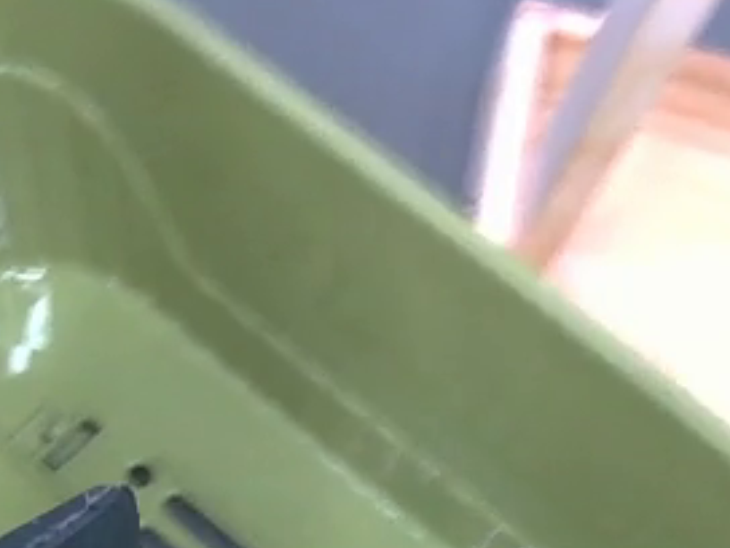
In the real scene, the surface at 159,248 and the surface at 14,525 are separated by 10.7 centimetres, point to point.
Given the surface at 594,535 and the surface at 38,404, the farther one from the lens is the surface at 38,404.
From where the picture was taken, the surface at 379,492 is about 37.8 centimetres away.
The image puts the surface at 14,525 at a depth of 36.1 centimetres.
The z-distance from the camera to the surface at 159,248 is 36.8 centimetres.
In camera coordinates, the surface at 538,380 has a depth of 28.2 centimetres.
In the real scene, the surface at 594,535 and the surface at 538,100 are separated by 23.2 centimetres, point to point.
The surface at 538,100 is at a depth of 48.1 centimetres.
